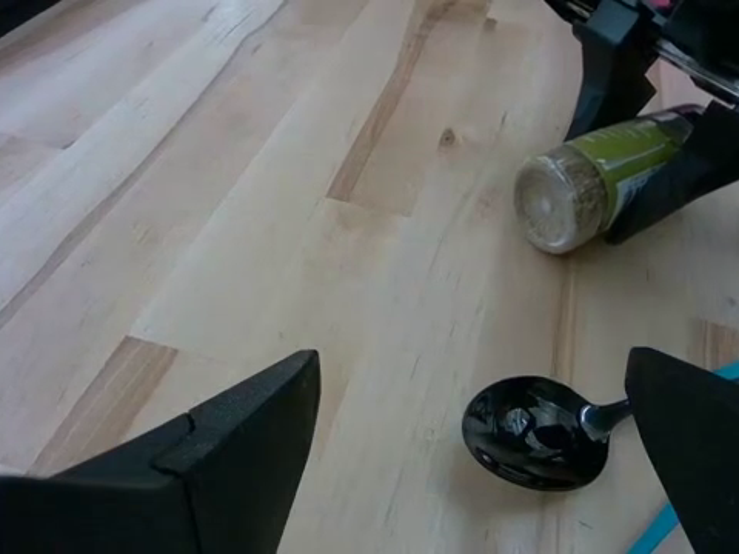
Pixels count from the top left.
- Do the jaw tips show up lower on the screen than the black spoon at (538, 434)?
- no
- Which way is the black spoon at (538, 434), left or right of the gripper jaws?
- right
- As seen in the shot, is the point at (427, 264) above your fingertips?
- yes
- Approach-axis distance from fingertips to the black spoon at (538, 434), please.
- 3.4cm
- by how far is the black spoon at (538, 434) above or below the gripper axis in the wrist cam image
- down 4.3cm
